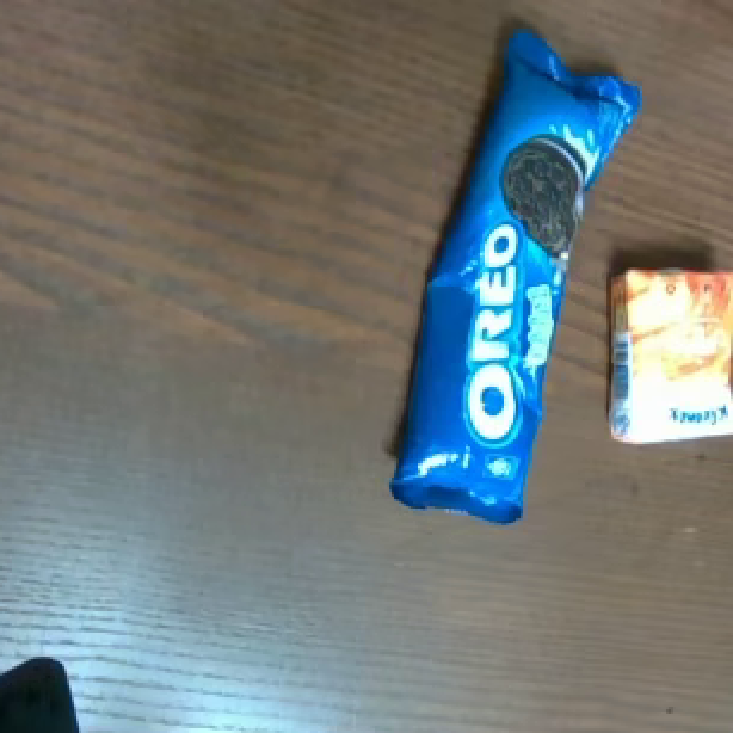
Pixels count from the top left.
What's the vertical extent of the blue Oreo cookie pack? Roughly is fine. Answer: about 3 cm
